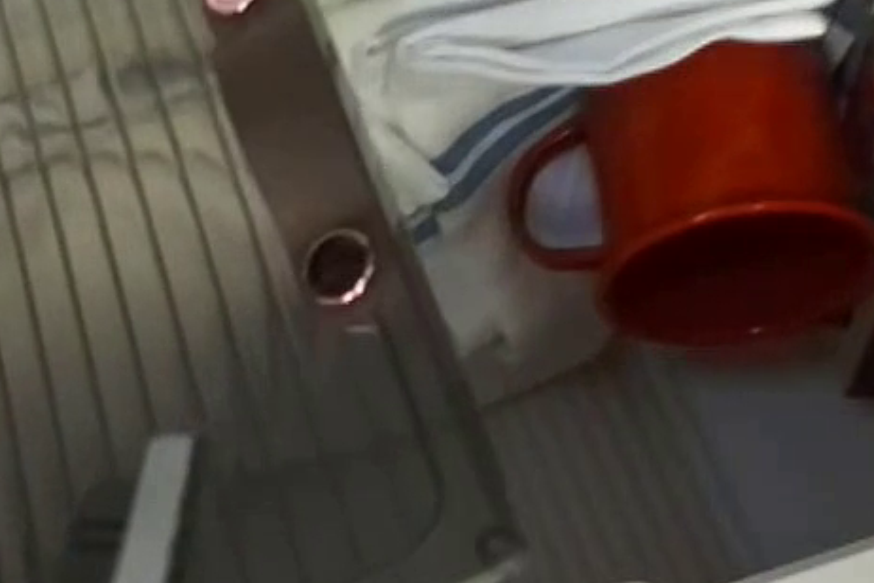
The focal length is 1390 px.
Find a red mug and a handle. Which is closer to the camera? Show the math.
Red mug: pixel (723, 139), depth ~ 43.2 cm
Handle: pixel (290, 118), depth ~ 30.7 cm
Compare the depths: 30.7 < 43.2
Closer: handle
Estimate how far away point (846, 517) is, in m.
0.576
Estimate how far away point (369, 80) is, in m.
0.442
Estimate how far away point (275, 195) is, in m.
0.309
